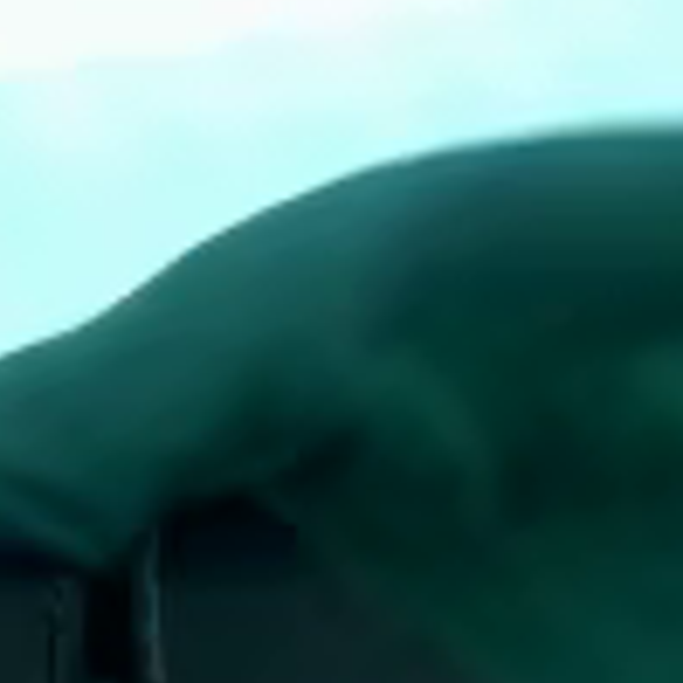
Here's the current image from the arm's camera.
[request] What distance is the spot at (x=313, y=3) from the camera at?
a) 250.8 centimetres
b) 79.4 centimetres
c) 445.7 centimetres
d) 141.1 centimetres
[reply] b)
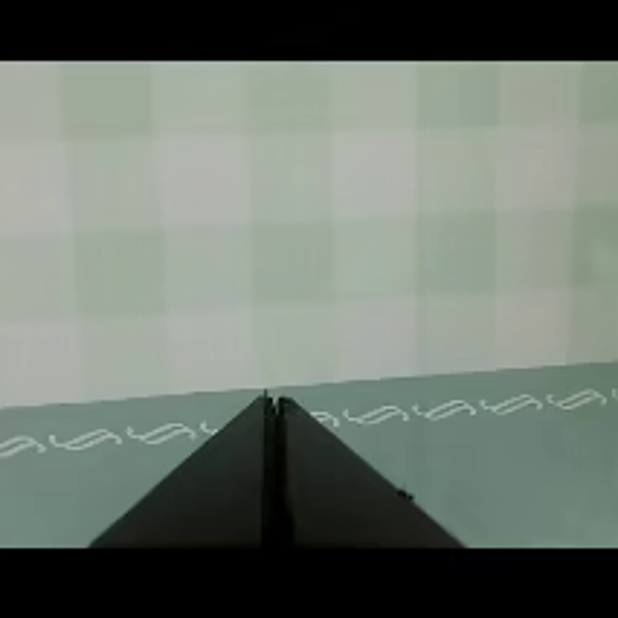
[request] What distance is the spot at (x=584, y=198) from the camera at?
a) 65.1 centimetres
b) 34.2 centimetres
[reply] b)
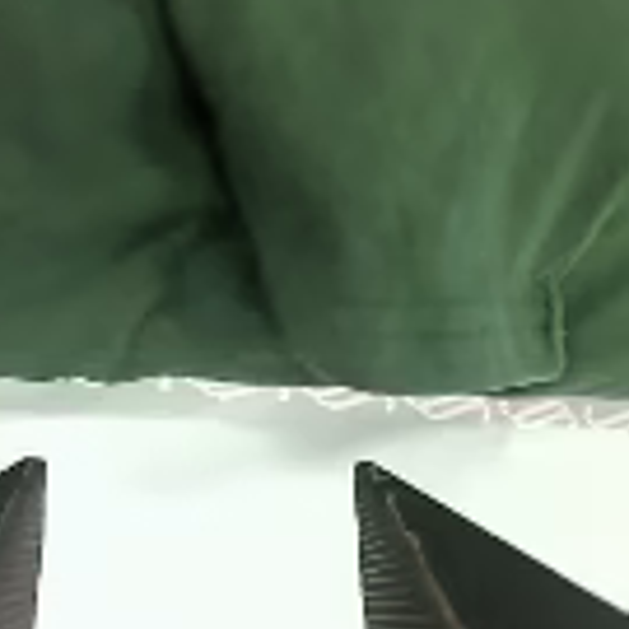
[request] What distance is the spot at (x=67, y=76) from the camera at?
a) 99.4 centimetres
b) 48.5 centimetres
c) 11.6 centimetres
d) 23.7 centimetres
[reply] d)
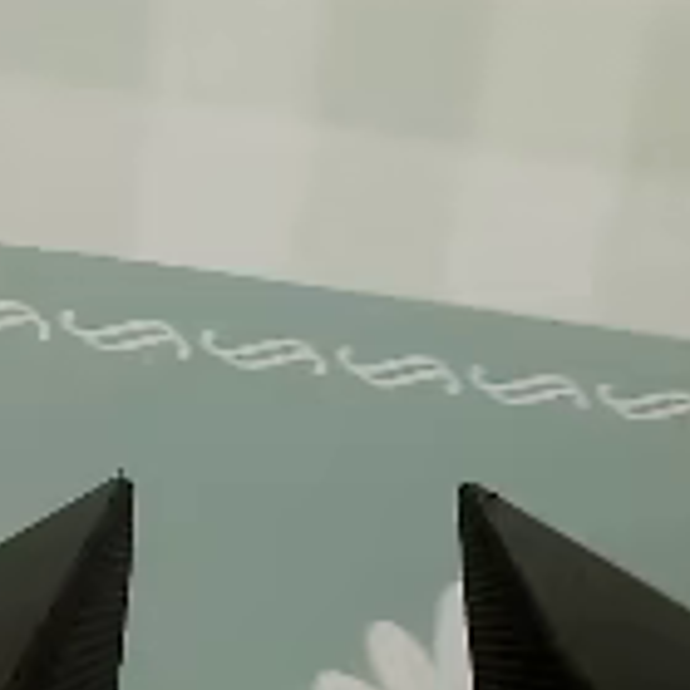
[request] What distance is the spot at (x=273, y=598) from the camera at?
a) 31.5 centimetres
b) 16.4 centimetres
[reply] a)
